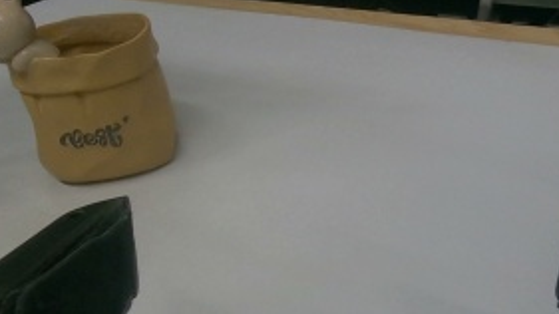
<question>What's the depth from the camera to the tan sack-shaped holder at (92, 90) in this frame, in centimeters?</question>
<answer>Looks like 22.0 centimeters.</answer>
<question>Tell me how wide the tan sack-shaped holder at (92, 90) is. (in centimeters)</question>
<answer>Roughly 7.1 centimeters.</answer>
